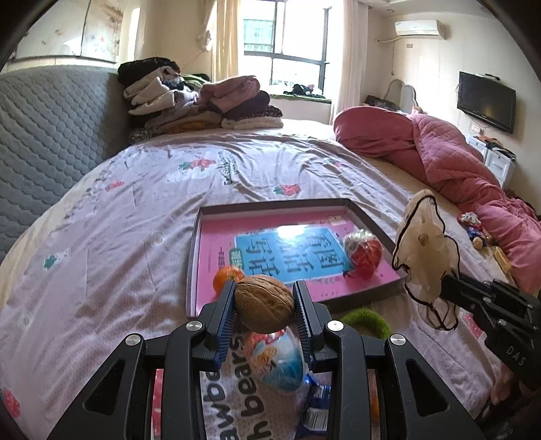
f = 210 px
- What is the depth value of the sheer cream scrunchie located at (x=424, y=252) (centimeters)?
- 11cm
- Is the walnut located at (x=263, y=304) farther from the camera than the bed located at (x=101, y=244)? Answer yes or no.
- no
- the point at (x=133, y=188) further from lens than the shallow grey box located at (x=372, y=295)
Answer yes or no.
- yes
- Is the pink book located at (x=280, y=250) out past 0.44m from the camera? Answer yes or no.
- no
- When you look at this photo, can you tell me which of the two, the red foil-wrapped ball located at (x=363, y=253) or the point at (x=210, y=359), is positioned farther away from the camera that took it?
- the red foil-wrapped ball located at (x=363, y=253)
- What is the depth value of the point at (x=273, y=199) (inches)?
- 18in
